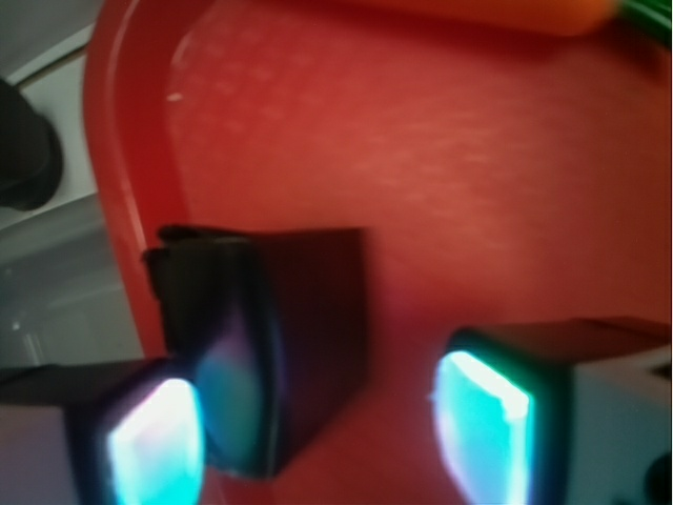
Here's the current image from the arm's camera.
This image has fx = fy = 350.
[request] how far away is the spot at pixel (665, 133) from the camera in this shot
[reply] Approximately 8.6 centimeters.
